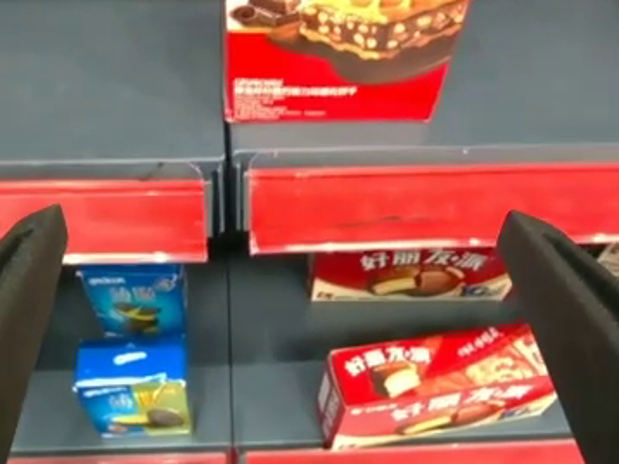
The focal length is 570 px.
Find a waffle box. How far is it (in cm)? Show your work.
Pixel: (346, 0)
Edges: (225, 27), (462, 27)
Size in the image = 462 − 225 = 237 px
Real size ≈ 9.5 cm
Depth = focal length × real size / size in the image = 570 × 9.5 / 237 = 22.8 cm
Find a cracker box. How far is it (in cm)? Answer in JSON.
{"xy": [431, 385], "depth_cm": 50.6}
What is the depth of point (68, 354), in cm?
64.3
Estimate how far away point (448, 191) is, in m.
0.256
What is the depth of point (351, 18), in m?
0.221
